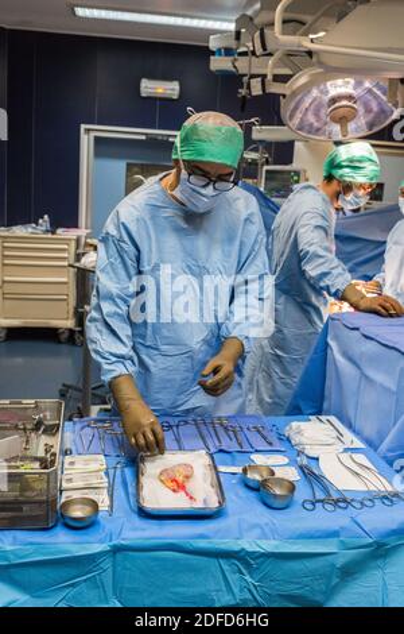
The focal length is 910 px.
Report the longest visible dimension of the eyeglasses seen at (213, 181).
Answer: 0.13 m
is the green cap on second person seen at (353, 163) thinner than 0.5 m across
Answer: Yes
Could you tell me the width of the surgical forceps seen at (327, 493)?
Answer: 0.08 m
